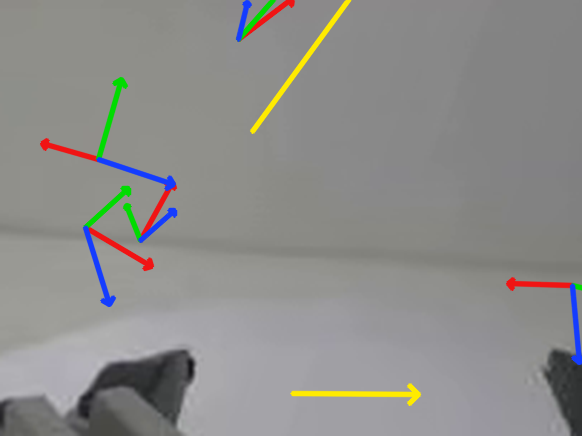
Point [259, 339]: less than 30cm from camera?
No.
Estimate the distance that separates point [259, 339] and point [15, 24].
28.5cm.
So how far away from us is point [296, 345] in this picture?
45.2cm.
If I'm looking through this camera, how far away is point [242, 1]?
58.8cm.
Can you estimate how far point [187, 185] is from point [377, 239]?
12.9cm.
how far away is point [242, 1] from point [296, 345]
23.9cm.
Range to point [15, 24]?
60.1cm.
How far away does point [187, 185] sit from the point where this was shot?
62.4cm.
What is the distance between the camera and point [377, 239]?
62.6cm.
